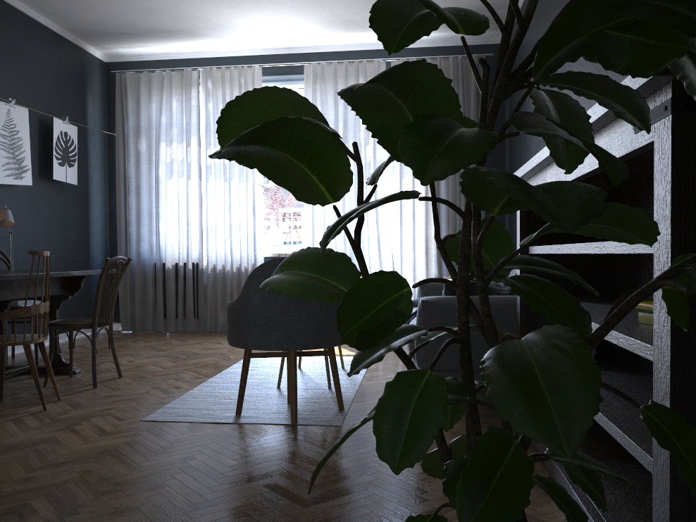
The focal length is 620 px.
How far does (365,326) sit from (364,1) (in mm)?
5146

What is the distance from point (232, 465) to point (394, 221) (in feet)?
13.8

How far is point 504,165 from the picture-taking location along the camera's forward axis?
6402 millimetres

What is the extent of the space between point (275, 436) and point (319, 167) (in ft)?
7.09

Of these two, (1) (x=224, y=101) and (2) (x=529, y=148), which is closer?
(2) (x=529, y=148)

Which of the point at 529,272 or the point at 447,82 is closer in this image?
the point at 447,82

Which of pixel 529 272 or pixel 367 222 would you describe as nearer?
pixel 529 272

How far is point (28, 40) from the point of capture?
18.1 ft

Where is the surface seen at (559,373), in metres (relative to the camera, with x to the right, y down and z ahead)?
(0.21, 0.11, 0.63)

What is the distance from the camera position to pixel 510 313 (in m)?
3.06

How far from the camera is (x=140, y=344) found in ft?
18.9

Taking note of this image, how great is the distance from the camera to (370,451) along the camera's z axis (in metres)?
2.58

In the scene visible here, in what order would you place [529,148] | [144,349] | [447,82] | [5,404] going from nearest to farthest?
[447,82], [5,404], [529,148], [144,349]

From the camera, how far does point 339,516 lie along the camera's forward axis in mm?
1932

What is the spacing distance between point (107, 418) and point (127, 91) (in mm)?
4568

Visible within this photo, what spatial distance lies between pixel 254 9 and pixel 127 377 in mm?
3394

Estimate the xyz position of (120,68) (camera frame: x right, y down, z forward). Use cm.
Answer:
(-249, -210, 685)

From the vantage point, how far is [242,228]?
6490 millimetres

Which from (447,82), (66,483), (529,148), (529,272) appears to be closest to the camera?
(447,82)

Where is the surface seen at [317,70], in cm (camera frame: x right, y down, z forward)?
(-31, -195, 643)

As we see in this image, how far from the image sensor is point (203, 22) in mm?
5887

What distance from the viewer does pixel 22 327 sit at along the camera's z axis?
5383mm

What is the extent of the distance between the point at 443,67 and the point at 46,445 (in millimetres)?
5056
